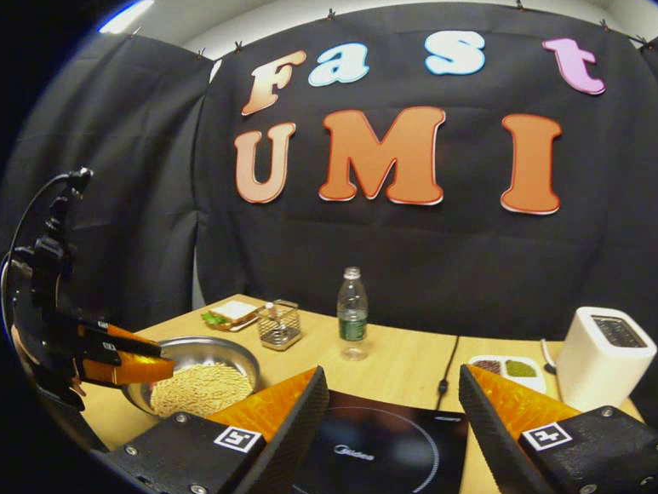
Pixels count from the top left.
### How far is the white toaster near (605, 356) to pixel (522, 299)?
Estimated: 401 mm.

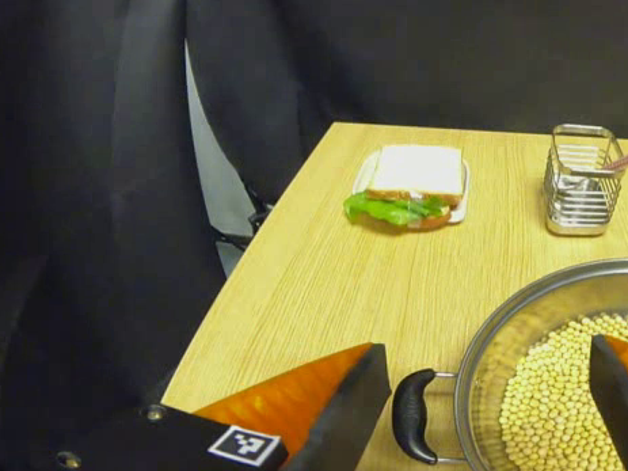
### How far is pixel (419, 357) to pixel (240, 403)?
Estimated: 247 mm.

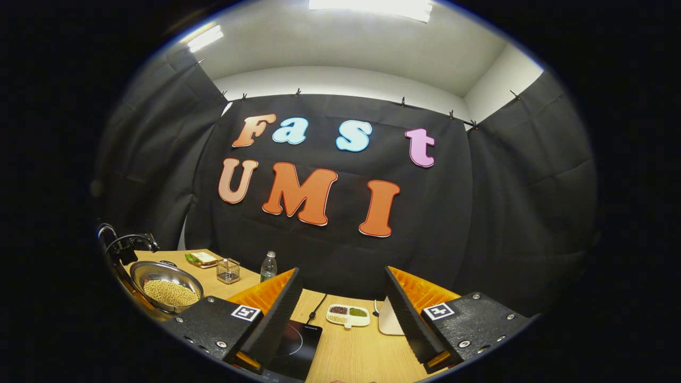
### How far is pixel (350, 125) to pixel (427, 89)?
Estimated: 2468 mm.

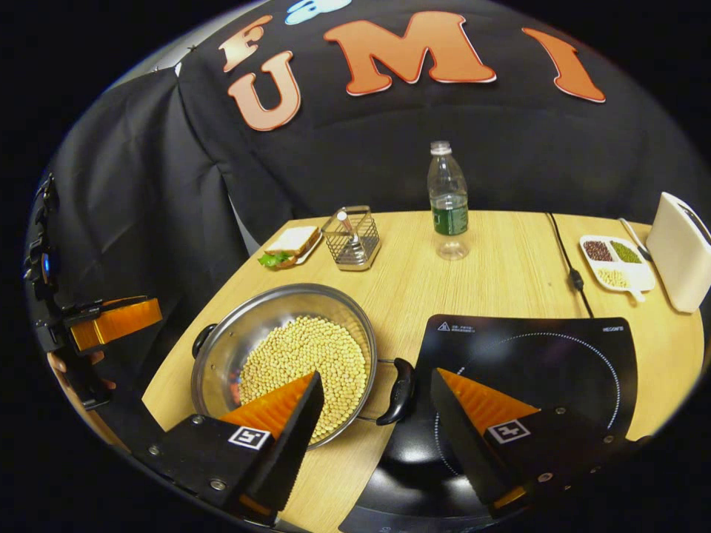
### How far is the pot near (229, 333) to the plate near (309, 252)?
Estimated: 293 mm.

